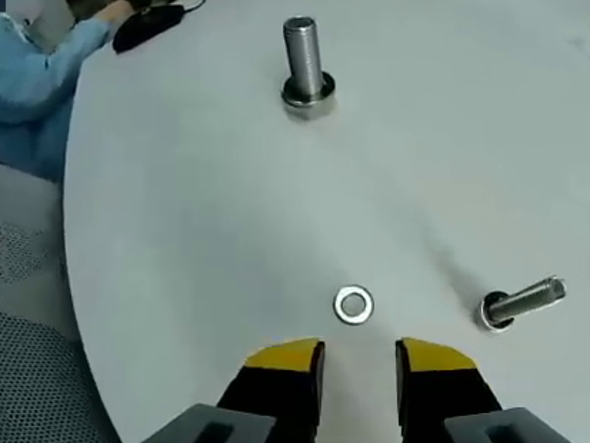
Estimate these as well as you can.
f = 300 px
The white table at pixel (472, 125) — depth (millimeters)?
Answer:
About 172mm
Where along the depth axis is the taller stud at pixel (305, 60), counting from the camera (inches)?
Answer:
About 6.3in
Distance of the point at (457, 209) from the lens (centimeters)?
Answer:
About 15.0cm
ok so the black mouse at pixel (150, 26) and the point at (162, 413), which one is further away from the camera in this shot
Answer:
The black mouse at pixel (150, 26)
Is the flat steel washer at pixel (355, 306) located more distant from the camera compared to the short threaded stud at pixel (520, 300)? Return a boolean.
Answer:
True
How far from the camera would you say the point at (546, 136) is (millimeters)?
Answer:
About 157mm
